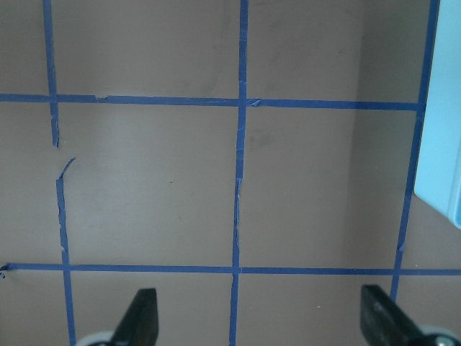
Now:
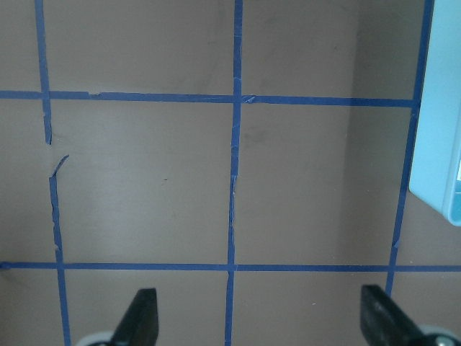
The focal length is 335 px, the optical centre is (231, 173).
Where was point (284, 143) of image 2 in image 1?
[289, 146]
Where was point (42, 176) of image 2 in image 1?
[49, 179]
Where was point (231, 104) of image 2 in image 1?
[236, 108]
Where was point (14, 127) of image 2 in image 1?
[22, 130]
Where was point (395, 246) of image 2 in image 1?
[400, 249]
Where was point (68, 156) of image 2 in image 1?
[74, 158]
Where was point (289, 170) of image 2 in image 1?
[294, 173]
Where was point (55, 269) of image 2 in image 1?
[61, 271]
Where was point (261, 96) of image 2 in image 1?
[266, 99]
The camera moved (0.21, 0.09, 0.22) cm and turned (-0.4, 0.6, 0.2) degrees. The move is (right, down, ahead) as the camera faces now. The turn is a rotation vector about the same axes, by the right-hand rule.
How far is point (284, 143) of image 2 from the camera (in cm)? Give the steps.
In image 1: (289, 146)
Lens distortion: small
With the camera's turn undone = (289, 146) rotated by (0.4, -0.6, -0.2) degrees = (285, 143)
Disparity in x = 285 - 284 = 1 px, too small to triangulate
Depth by eye ~ 45.4 cm
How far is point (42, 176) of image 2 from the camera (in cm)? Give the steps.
In image 1: (49, 179)
Lens distortion: small
With the camera's turn undone = (49, 179) rotated by (0.4, -0.6, -0.2) degrees = (44, 177)
Disparity in x = 44 - 42 = 2 px, too small to triangulate
Depth by eye ~ 45.3 cm
